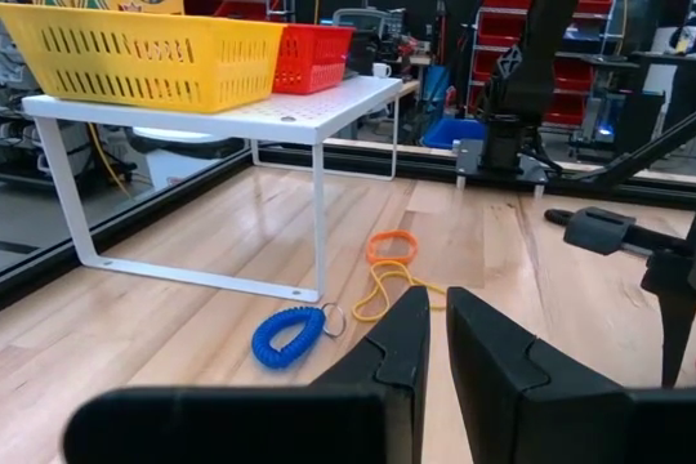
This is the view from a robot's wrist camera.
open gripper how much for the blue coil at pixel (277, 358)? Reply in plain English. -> Roughly 55 millimetres.
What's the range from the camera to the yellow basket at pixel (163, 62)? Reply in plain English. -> Somewhere near 252 millimetres.
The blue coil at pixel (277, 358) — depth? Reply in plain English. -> The depth is 256 millimetres.
